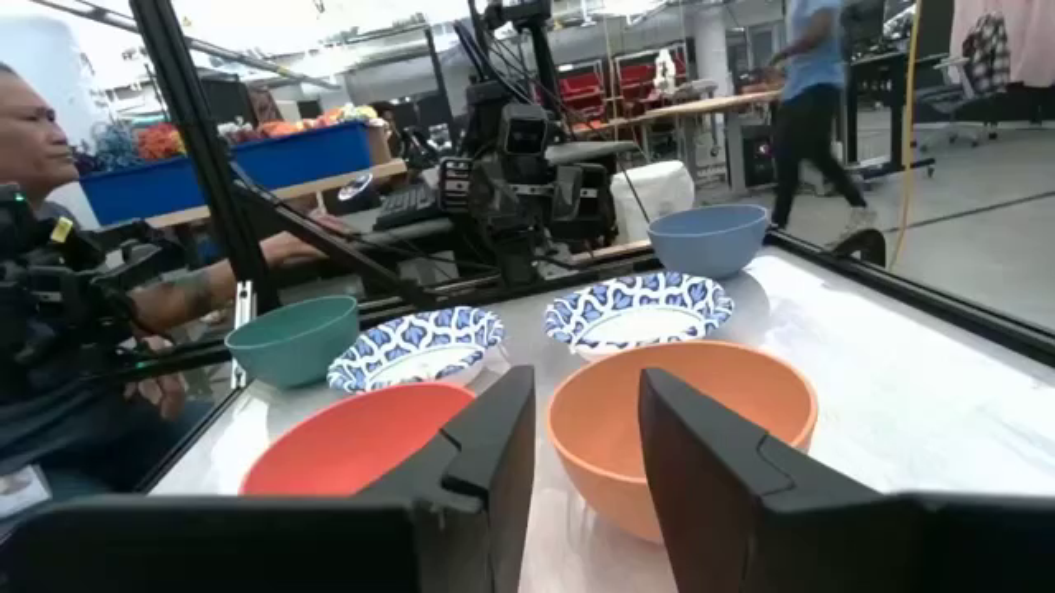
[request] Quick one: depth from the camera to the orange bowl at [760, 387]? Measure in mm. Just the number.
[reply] 327
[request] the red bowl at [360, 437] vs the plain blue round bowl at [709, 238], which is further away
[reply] plain blue round bowl
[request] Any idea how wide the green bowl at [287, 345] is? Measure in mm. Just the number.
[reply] 138
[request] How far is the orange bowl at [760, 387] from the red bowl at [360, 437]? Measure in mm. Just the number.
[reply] 277
